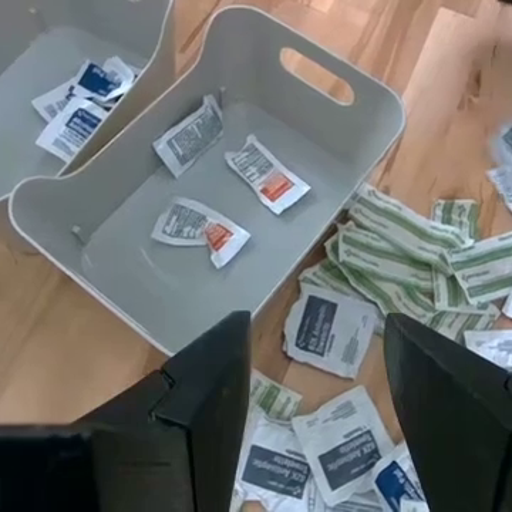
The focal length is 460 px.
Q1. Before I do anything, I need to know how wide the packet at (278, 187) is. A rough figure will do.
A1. 3cm

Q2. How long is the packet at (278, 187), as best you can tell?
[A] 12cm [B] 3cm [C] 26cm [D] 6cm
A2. [D]

